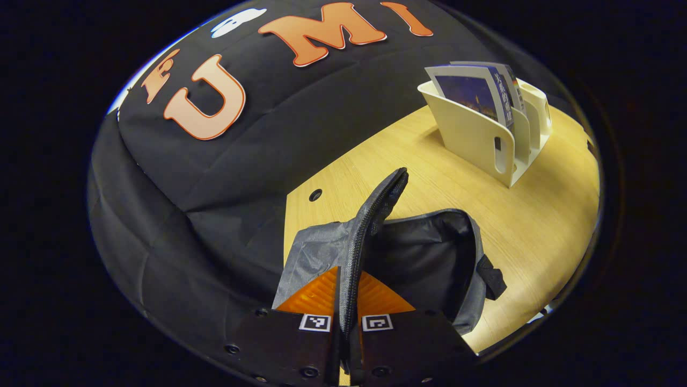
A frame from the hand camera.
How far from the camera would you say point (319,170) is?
It's 698 millimeters away.
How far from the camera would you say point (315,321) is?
It's 61 millimeters away.
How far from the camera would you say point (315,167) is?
It's 687 millimeters away.
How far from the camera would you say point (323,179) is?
It's 631 millimeters away.
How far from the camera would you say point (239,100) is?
It's 409 millimeters away.
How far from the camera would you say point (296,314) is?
It's 64 millimeters away.
